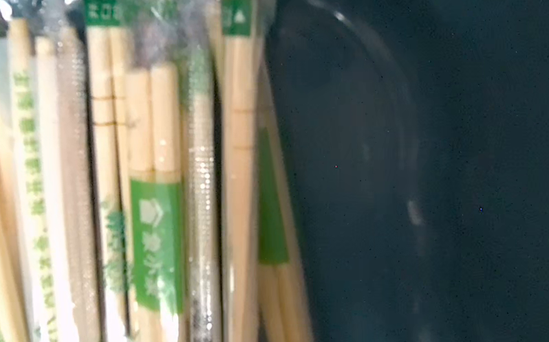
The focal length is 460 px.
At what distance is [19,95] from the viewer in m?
0.09

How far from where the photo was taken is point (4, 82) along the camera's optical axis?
0.295 ft

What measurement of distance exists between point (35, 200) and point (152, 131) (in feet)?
0.10

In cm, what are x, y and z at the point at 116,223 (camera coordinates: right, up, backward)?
(-3.3, -1.0, -9.5)

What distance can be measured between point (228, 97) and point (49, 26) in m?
0.04

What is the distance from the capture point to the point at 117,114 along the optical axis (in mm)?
89

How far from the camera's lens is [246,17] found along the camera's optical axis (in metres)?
0.08

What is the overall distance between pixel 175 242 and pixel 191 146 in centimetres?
1.8

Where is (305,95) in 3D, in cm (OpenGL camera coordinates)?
(0.6, 1.4, -9.4)

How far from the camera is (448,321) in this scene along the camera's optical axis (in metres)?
0.11

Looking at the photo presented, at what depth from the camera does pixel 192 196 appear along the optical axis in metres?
0.09

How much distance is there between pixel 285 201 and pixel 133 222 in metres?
0.03

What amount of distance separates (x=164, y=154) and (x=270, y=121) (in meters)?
0.02

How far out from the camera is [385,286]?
0.11m

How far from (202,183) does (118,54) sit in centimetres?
2.8

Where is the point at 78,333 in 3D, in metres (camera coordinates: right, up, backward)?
(-0.043, -0.033, -0.098)

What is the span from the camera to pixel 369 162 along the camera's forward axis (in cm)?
9.8

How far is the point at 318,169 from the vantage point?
3.91 inches
